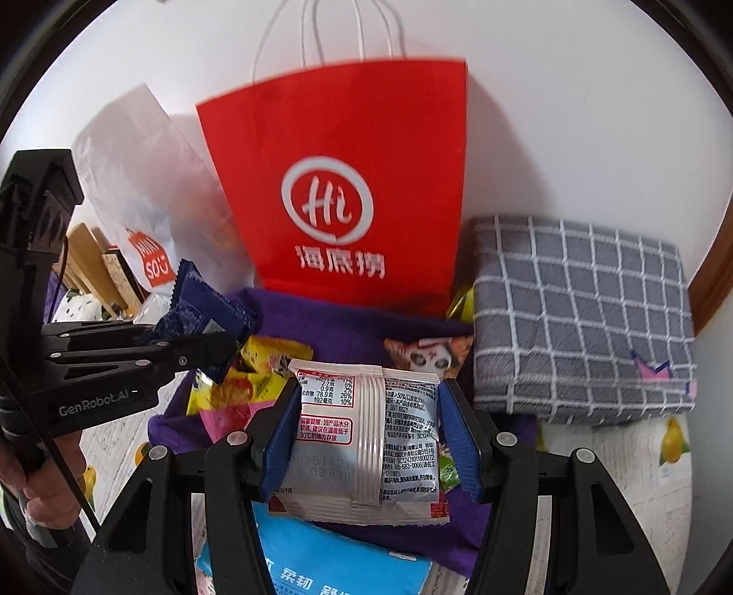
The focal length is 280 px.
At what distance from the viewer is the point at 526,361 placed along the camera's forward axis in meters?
0.216

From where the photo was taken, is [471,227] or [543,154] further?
[471,227]

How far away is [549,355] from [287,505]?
0.771 ft

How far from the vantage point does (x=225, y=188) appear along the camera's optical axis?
23.1 centimetres

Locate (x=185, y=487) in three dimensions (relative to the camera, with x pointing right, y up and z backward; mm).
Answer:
(-56, -53, -58)

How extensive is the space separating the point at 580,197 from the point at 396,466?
0.346 meters

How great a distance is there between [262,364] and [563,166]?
38.2cm

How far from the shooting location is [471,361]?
24.4 centimetres

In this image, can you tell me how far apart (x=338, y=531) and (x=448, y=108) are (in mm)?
299

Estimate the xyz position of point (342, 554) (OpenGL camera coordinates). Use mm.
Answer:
(-19, -153, -129)

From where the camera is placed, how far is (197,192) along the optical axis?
10.28 inches

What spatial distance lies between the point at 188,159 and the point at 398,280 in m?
0.280

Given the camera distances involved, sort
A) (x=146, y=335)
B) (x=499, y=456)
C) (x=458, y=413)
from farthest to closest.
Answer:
(x=146, y=335), (x=458, y=413), (x=499, y=456)

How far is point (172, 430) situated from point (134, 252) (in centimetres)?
27.6

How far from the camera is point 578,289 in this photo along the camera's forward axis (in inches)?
10.02

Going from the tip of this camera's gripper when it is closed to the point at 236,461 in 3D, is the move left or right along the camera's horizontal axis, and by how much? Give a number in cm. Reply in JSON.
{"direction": "left", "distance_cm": 3.9}

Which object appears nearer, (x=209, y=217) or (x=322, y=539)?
(x=322, y=539)

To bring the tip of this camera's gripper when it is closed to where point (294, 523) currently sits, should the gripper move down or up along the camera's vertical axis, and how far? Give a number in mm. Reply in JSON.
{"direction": "down", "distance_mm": 105}

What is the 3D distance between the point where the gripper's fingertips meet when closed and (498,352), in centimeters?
14.4

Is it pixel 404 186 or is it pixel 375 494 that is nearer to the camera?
pixel 375 494

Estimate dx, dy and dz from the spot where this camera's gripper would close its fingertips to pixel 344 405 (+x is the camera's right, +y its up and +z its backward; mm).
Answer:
(-11, 3, 32)

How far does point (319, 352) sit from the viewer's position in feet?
0.992

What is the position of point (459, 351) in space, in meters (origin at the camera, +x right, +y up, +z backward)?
(0.074, -0.034, -0.232)

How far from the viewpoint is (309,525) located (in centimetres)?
14.5

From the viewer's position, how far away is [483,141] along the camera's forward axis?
0.245 m

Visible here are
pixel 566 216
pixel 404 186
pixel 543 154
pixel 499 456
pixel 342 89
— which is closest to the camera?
pixel 499 456

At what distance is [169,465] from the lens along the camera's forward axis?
5.6cm
